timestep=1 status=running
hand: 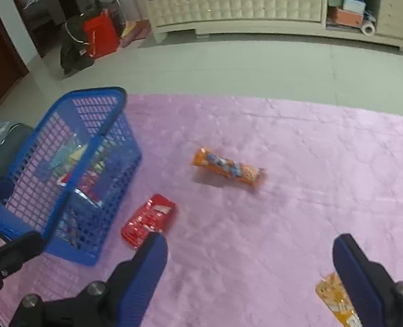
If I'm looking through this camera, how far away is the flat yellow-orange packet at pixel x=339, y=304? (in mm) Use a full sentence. The distance from the camera to the flat yellow-orange packet at pixel x=339, y=304 is 222 mm.
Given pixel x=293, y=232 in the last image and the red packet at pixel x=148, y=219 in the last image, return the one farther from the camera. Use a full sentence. For pixel x=293, y=232 in the last image versus the red packet at pixel x=148, y=219 in the last image, the deeper object is the red packet at pixel x=148, y=219 in the last image.
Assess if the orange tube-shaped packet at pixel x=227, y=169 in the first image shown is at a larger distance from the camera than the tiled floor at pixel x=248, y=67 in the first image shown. no
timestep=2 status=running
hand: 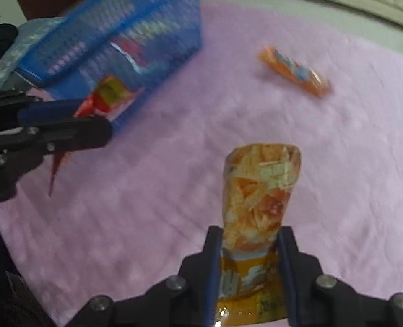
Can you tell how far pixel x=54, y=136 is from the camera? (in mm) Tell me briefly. The camera sees pixel x=54, y=136 at a depth of 111 mm.
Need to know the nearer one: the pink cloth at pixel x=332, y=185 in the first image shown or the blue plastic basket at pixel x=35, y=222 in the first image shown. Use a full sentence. Of the blue plastic basket at pixel x=35, y=222 in the first image shown and the pink cloth at pixel x=332, y=185 in the first image shown, the one nearer the lens is the pink cloth.
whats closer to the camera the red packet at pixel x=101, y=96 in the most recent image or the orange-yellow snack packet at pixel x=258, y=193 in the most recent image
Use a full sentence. Between the red packet at pixel x=101, y=96 in the most recent image and the orange-yellow snack packet at pixel x=258, y=193 in the most recent image, the one closer to the camera is the orange-yellow snack packet.
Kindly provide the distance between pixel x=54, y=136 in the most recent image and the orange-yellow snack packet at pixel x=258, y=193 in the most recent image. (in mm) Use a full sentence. Measured in 3D, the distance from pixel x=54, y=136 in the most recent image to the orange-yellow snack packet at pixel x=258, y=193 in the most recent image is 101 mm.
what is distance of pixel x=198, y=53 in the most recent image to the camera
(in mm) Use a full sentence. Pixel x=198, y=53 in the most recent image is at a depth of 366 mm.
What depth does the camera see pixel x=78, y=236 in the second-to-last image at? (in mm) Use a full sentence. The camera sees pixel x=78, y=236 in the second-to-last image at a depth of 291 mm.
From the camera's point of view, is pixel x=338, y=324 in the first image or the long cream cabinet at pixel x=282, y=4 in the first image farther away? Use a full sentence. Looking at the long cream cabinet at pixel x=282, y=4 in the first image and pixel x=338, y=324 in the first image, the one further back is the long cream cabinet at pixel x=282, y=4 in the first image.
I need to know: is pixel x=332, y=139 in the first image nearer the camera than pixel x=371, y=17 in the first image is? yes
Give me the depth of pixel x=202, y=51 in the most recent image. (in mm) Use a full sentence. Relative to the camera, pixel x=202, y=51 in the most recent image sits at a depth of 367 mm.
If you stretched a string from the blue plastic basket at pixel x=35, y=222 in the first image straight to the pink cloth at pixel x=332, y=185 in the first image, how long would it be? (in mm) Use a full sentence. In the real scene, the blue plastic basket at pixel x=35, y=222 in the first image and the pink cloth at pixel x=332, y=185 in the first image are separated by 471 mm, point to point.
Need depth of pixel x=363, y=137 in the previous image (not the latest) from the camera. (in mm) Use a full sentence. The camera sees pixel x=363, y=137 in the previous image (not the latest) at a depth of 342 mm.
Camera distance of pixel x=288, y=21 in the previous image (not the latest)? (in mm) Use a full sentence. The depth at pixel x=288, y=21 in the previous image (not the latest) is 1260 mm.
